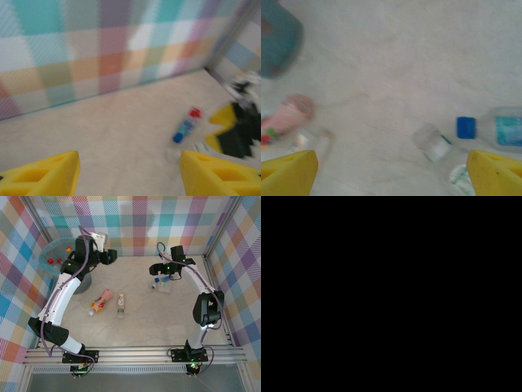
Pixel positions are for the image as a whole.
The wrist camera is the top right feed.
Report the distance the blue-capped bottle at column 493, row 130 lies ahead of the fingertips along the gripper's heading.
Answer: Roughly 4.8 inches.
Where does the blue-capped bottle at column 493, row 130 sit, left or right, with respect to the gripper?
Answer: Easy: right.
